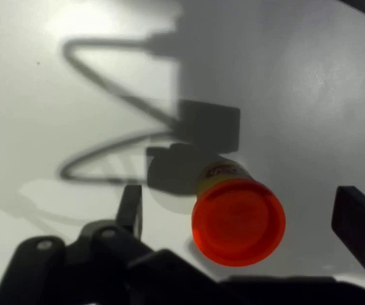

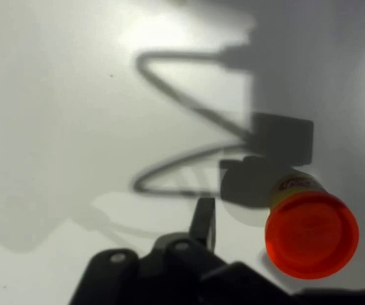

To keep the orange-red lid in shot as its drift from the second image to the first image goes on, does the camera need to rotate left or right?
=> left
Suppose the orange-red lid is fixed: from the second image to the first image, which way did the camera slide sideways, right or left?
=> right
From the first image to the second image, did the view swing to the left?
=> yes
